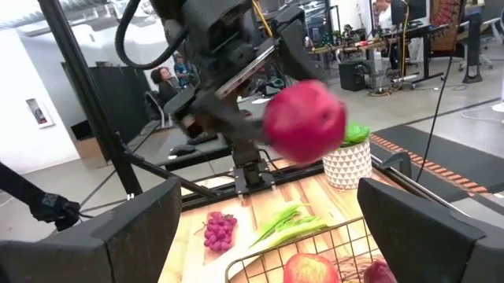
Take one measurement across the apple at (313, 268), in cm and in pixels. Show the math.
Actual size ~ 6.8 cm
Edge pixels: (284, 268), (335, 268)
Apparent size = 335 - 284 = 51 px
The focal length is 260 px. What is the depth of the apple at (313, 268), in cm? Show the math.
Distance from the camera = focal length * actual size / apparent size = 260 * 6.8 / 51 = 34.7 cm
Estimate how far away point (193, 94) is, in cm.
25.4
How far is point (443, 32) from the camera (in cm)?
428.7
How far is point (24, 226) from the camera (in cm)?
290.9
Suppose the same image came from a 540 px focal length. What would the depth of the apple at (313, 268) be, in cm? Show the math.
Distance from the camera = focal length * actual size / apparent size = 540 * 6.8 / 51 = 72.0 cm
